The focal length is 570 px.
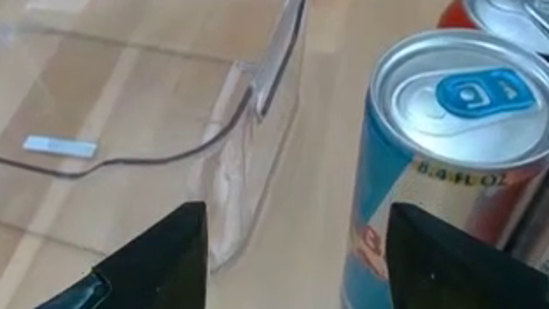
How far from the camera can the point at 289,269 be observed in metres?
0.269

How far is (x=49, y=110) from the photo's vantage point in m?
0.334

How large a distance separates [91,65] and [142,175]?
99mm

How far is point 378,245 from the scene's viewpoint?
18.7 cm

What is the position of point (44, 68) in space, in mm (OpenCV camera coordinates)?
(-150, -56, 356)

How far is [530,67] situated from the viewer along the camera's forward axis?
160mm

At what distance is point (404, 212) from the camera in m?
0.102

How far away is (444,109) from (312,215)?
144 mm

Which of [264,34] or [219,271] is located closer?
[219,271]

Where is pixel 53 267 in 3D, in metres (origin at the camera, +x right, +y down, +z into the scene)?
(-0.109, 0.056, 0.272)

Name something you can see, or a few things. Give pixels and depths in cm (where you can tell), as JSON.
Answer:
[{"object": "clear bin", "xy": [67, 41]}, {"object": "teal-white can", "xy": [460, 163], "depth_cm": 14.1}]

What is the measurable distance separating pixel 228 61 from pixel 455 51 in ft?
0.687

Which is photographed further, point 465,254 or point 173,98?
point 173,98

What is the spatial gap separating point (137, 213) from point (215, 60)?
0.118m

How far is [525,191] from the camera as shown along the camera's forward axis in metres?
0.156

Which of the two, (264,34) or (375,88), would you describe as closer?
(375,88)

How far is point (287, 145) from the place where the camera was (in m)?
0.315

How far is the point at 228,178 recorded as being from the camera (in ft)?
0.945
